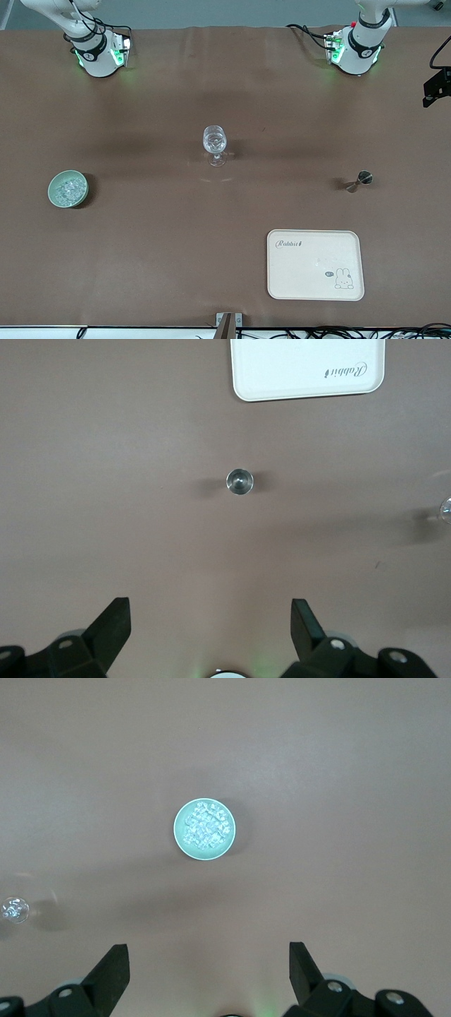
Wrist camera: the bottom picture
(1) Range to the bowl at 177,829? Round it.
Solution: 60 cm
(2) Range to the surface at 282,697? Round it.
Solution: 59 cm
(3) Range to the surface at 60,989? Round it.
Solution: 10 cm
(4) Range to the surface at 167,917? Round it.
Solution: 68 cm
(5) Range to the surface at 312,1003? Round it.
Solution: 10 cm
(6) Range to the surface at 155,773? Round it.
Solution: 62 cm
